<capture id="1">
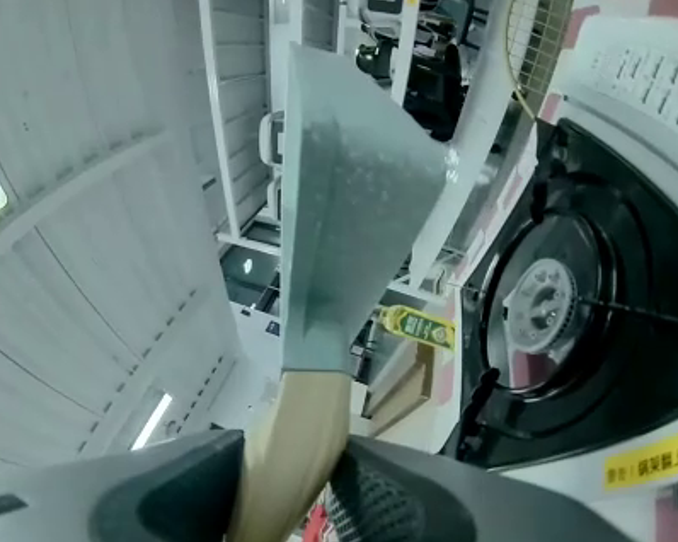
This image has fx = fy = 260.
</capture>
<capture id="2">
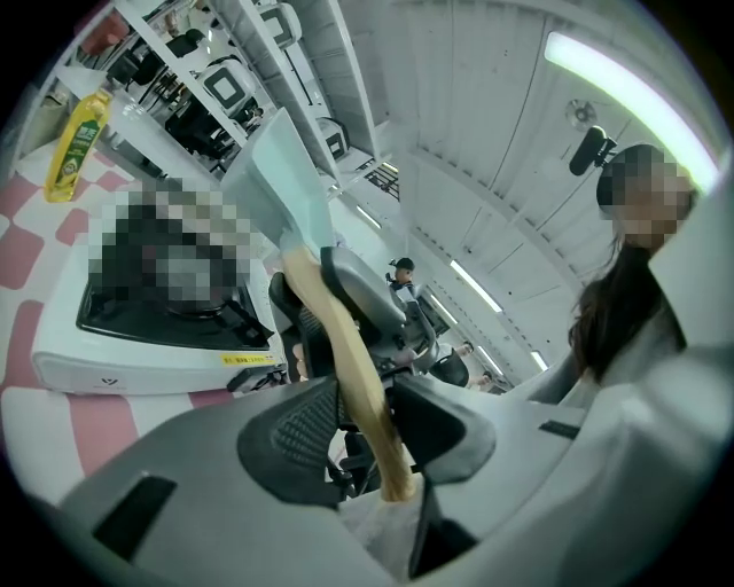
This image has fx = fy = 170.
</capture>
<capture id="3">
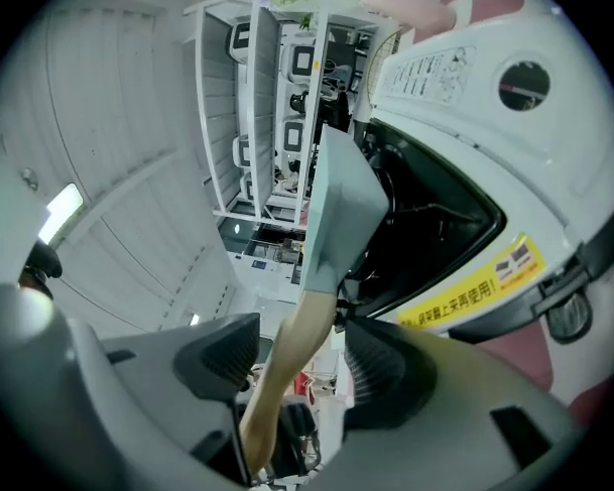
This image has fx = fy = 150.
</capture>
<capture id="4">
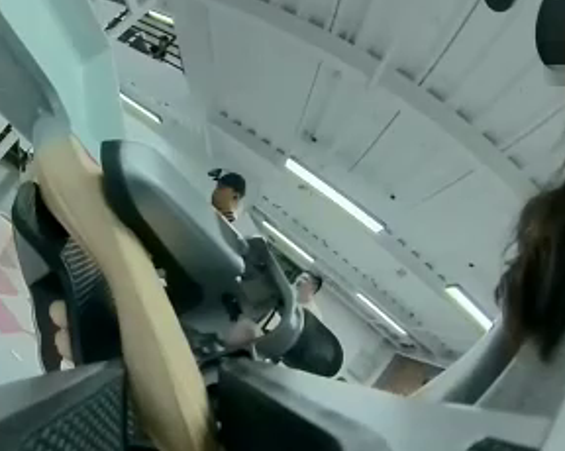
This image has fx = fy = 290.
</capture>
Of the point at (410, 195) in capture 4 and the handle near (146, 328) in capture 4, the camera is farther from the point at (410, 195) in capture 4.
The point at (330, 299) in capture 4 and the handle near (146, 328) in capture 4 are five hundred nineteen centimetres apart.
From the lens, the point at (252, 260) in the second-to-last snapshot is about four hundred ninety-seven centimetres away.
